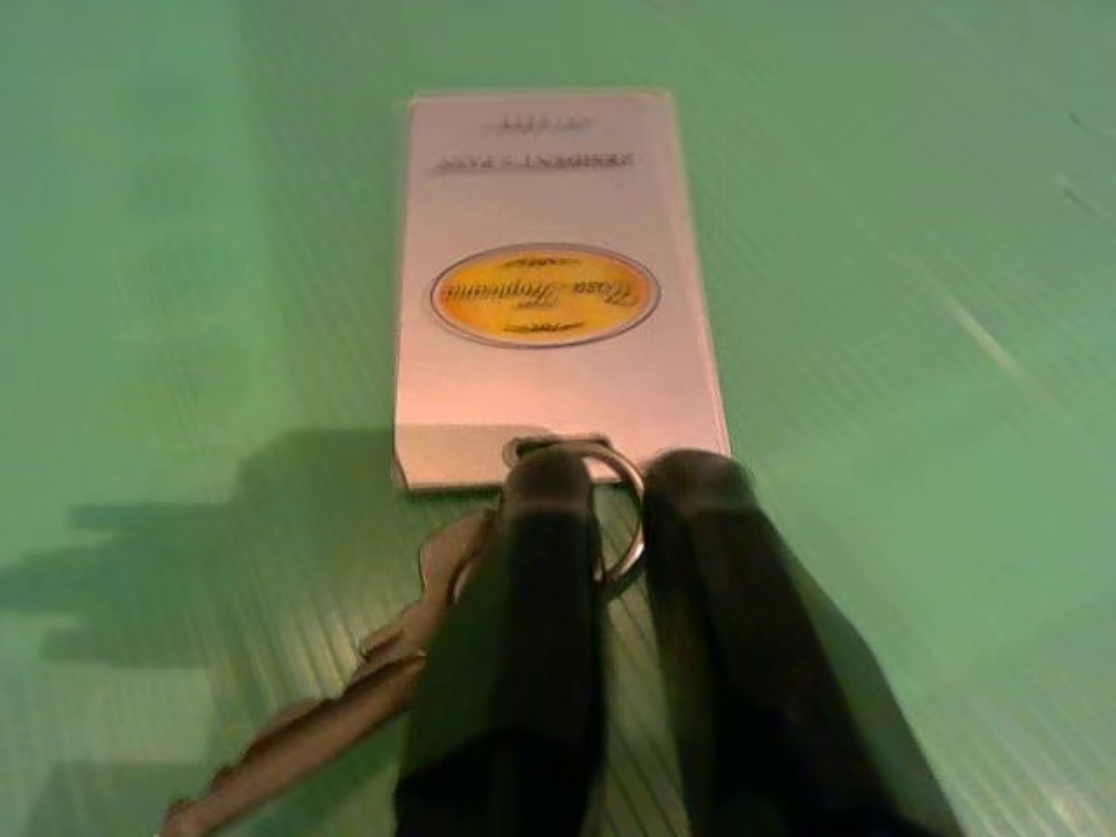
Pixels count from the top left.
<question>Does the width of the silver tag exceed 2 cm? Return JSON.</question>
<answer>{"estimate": true}</answer>
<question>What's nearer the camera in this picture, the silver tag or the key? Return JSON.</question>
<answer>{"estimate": "key"}</answer>
